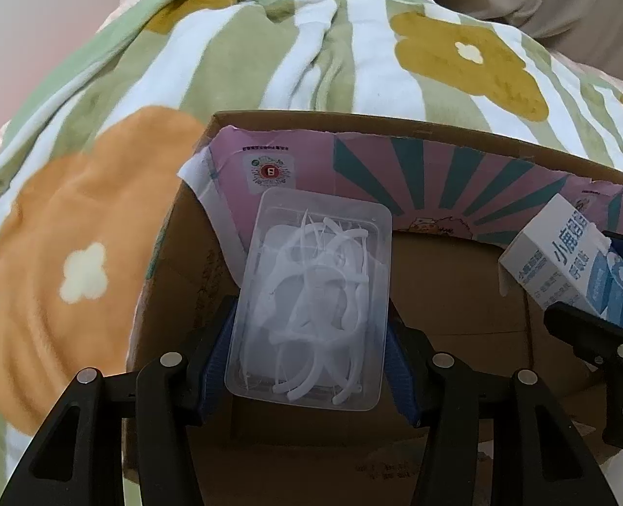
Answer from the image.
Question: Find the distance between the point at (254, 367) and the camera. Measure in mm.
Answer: approx. 95 mm

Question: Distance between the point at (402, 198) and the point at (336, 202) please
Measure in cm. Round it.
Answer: approx. 7 cm

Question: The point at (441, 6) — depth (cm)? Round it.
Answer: approx. 46 cm

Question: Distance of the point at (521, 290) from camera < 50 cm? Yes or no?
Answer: yes

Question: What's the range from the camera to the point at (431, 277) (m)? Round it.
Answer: approx. 0.20 m

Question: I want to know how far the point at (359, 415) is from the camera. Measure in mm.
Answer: approx. 164 mm

